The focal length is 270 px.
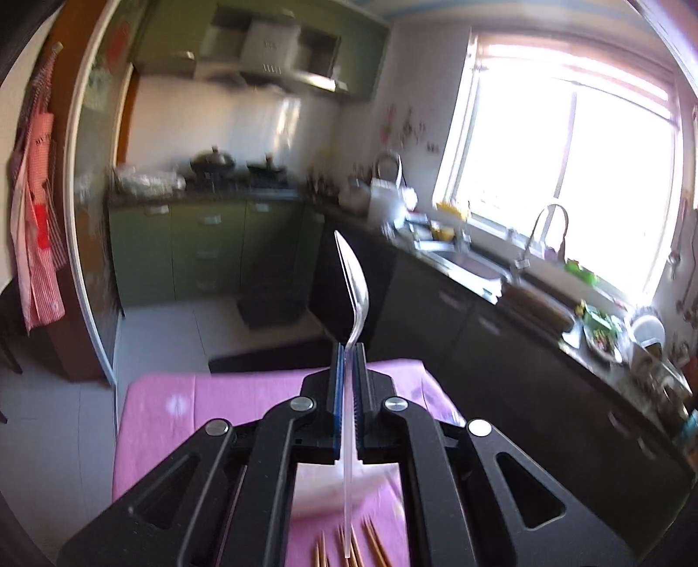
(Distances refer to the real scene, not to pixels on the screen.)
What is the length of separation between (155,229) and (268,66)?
3.930 ft

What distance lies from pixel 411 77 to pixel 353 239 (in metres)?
1.37

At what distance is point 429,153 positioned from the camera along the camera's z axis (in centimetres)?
153.4

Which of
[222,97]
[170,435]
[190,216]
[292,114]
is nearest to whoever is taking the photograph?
[170,435]

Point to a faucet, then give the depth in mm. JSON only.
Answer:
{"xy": [521, 262], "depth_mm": 1015}

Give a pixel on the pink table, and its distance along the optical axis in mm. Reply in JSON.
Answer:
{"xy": [210, 404], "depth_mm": 362}

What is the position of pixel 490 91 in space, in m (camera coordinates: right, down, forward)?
(0.919, -1.237, 1.178)

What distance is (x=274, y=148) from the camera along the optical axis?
1.90m

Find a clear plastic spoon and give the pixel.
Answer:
(356, 288)

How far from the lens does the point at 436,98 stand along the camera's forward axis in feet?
4.54

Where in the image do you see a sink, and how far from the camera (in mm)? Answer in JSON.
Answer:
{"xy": [471, 262], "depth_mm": 1269}

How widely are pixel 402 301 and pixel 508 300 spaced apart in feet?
1.49

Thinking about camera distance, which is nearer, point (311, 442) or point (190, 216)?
point (311, 442)

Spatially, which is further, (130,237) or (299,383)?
(130,237)

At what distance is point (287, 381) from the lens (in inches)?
17.84

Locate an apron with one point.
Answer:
(38,218)

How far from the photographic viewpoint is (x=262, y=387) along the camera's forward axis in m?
0.42

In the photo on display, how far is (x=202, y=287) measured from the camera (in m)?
1.61

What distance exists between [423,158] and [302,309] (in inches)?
52.87

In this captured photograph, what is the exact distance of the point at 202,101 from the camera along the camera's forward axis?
1381 mm

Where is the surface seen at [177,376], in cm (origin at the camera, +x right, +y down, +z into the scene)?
(-29.7, 15.9, 38.7)

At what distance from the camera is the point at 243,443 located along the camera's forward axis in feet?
0.22
